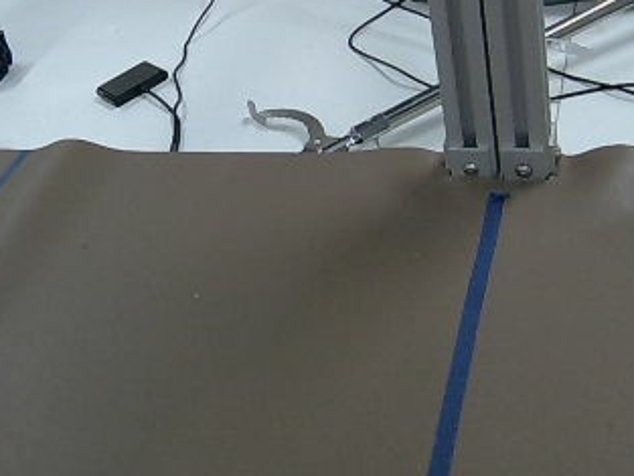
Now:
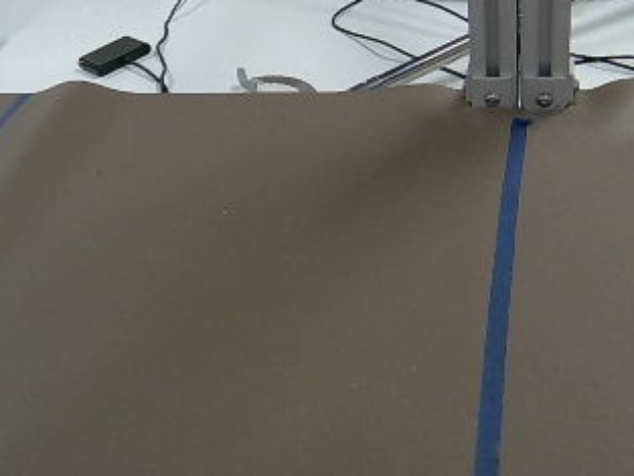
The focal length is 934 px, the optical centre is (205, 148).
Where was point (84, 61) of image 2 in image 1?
[102, 91]
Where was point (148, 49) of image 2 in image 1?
[165, 76]
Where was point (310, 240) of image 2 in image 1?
[274, 332]
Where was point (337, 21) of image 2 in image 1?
[353, 41]
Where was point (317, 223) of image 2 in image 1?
[282, 313]
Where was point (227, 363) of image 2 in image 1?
out of view
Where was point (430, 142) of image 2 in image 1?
[406, 217]
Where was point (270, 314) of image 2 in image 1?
[224, 420]
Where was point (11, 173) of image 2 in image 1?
[2, 244]
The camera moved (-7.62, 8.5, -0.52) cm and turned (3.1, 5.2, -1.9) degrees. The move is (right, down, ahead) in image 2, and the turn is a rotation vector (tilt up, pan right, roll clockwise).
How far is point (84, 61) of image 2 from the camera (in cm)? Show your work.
In image 1: (102, 91)
Lens distortion: small
Corrected for the turn = (102, 91) rotated by (-3.1, -5.2, 1.9) degrees = (17, 136)
Shift in y = 136 − 61 = 75 px
Pixels from centre = 136 − 148 = -12 px
Depth = (focal length × move down − pixels from centre × move ahead) / shift = (934 × 8.5 − (-12) × (-0.52)) / 75 = (7939 − 6.24) / 75 = 7932.76 / 75 = 105.8 cm
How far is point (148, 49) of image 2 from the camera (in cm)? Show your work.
In image 1: (165, 76)
Lens distortion: small
Corrected for the turn = (165, 76) rotated by (-3.1, -5.2, 1.9) degrees = (81, 124)
Shift in y = 124 − 49 = 75 px
Pixels from centre = 124 − 148 = -24 px
Depth = (focal length × move down − pixels from centre × move ahead) / shift = (934 × 8.5 − (-24) × (-0.52)) / 75 = (7939 − 12.48) / 75 = 7926.52 / 75 = 105.7 cm
